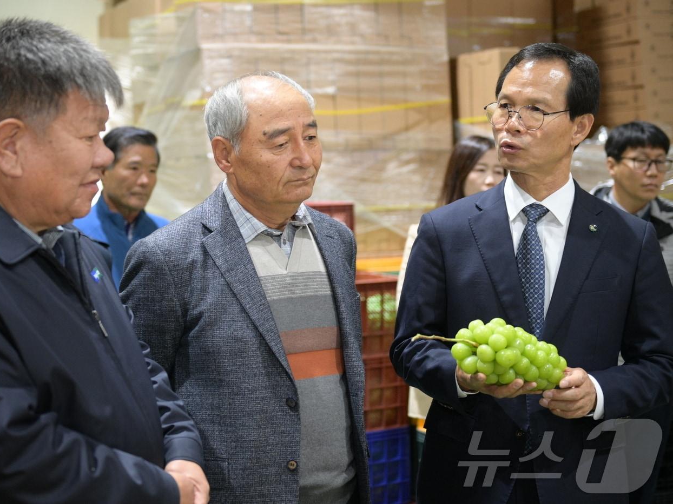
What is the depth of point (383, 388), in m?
3.324
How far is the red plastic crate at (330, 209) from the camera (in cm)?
369.7
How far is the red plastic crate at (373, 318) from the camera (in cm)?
325.8
